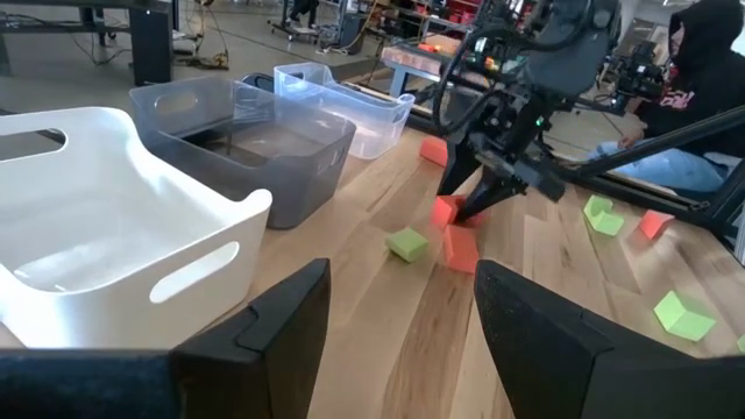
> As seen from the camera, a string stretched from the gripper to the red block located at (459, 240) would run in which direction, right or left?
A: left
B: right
B
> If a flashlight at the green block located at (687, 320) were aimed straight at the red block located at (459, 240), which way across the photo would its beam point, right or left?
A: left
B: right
A
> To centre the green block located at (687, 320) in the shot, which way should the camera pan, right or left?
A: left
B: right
B
